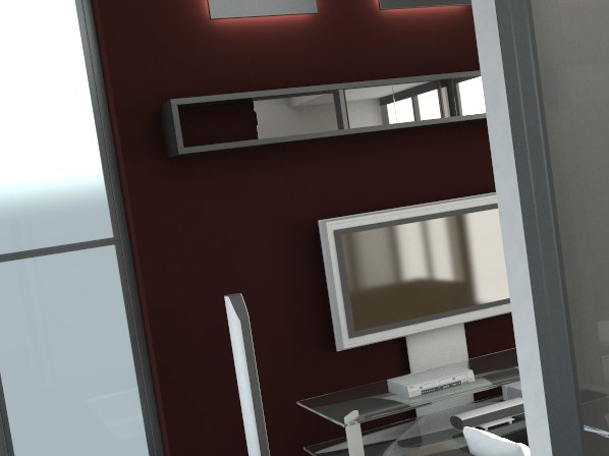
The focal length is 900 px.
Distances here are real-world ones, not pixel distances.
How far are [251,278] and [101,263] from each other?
873mm

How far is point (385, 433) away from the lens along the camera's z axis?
552 cm

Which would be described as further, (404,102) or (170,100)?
(404,102)

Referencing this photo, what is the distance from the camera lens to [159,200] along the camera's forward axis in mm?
5269

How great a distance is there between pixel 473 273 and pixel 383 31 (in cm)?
166

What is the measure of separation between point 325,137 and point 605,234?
4500 mm

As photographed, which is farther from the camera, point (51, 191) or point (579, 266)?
point (51, 191)

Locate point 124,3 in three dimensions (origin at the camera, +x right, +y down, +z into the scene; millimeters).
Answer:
(-1010, -1267, 5207)

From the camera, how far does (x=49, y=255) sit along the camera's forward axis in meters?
5.26

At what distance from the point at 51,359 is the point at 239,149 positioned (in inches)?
63.8

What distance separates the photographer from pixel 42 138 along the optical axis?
525cm

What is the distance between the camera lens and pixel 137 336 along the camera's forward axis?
17.8 ft

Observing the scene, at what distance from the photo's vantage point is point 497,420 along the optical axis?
5.32 metres

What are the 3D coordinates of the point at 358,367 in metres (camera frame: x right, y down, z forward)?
(0.35, 0.89, 5.70)

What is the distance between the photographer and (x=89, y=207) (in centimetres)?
534

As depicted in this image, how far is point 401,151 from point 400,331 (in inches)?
45.8

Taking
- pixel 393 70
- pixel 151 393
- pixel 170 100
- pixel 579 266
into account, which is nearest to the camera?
pixel 579 266

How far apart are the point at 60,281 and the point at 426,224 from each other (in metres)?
2.22

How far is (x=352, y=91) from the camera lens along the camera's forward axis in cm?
538

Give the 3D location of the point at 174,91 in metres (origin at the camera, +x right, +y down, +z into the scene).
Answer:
(-0.75, -0.79, 5.30)

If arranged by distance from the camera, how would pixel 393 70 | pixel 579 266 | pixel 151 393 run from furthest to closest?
pixel 393 70 > pixel 151 393 > pixel 579 266

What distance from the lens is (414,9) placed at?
5858mm

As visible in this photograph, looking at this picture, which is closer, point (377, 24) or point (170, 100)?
point (170, 100)
